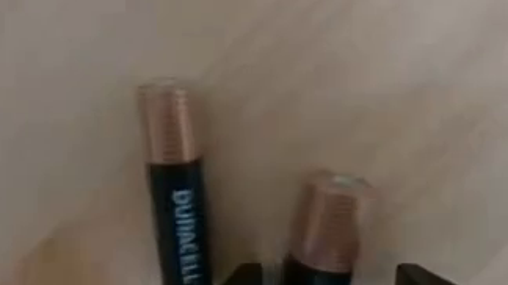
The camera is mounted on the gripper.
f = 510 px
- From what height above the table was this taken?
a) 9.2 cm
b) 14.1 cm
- a
